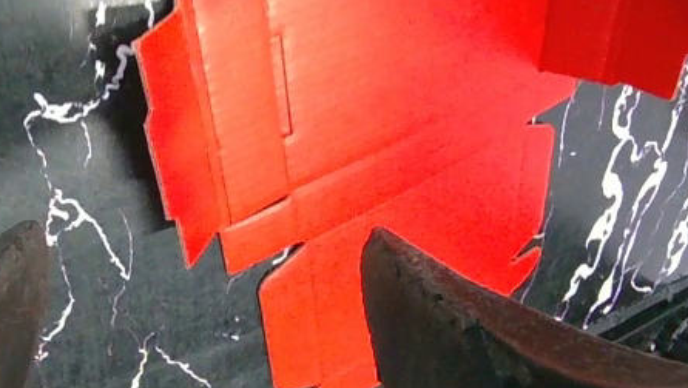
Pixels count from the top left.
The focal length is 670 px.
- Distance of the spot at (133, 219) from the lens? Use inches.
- 7.7 inches
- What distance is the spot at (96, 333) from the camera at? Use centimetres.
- 20.4 centimetres
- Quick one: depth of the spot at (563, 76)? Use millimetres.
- 289 millimetres
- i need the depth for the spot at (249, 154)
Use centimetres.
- 20.8 centimetres
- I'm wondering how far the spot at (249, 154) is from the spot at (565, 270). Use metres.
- 0.247 metres
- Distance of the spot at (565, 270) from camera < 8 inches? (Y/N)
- N
